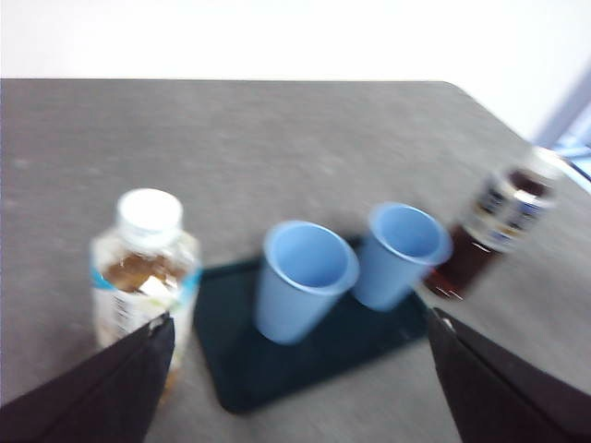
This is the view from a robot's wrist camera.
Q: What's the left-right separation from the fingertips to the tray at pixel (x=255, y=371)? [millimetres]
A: Left by 46 mm
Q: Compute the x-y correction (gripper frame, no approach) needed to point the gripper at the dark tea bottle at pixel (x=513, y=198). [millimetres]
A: Right by 211 mm; down by 55 mm
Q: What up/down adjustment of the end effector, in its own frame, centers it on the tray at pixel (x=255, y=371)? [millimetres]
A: Down by 202 mm
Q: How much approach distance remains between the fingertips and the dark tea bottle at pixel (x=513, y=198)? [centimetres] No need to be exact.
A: 30 cm
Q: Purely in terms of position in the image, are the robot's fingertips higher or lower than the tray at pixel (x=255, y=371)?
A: Higher
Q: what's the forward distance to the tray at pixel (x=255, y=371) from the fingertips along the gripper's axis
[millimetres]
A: 219 mm
